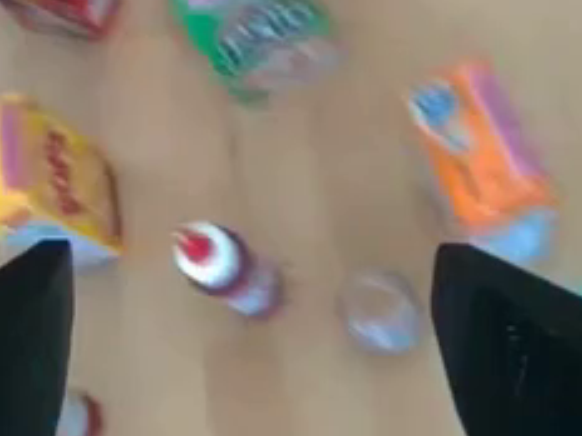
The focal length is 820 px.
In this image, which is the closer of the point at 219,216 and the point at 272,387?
the point at 272,387

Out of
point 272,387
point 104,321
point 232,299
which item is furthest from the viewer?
point 104,321

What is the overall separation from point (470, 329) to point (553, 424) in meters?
0.02

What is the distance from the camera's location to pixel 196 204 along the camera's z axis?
0.52 meters

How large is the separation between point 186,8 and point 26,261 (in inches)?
13.48

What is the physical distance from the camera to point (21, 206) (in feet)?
1.34

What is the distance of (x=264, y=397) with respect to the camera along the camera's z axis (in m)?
0.47

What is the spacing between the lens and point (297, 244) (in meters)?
0.49

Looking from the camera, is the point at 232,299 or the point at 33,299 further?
the point at 232,299

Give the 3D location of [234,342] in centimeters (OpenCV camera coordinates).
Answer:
(-3.5, 7.2, 48.6)

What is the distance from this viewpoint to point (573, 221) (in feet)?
1.51

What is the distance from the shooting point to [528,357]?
88 mm

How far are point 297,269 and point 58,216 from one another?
0.14 meters

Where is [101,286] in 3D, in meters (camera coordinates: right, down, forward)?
(-0.122, 0.044, 0.518)

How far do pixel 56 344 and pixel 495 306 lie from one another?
0.05 metres

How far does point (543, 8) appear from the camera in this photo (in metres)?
0.50

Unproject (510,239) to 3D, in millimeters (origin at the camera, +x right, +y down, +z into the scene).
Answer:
(96, 8, 384)

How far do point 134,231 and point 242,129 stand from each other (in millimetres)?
96

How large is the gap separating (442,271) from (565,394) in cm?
2.8

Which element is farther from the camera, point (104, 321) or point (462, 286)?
point (104, 321)

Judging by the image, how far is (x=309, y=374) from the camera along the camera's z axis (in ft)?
1.55

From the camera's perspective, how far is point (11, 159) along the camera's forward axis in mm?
413

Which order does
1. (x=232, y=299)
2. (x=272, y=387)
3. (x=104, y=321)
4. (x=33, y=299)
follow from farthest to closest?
1. (x=104, y=321)
2. (x=272, y=387)
3. (x=232, y=299)
4. (x=33, y=299)
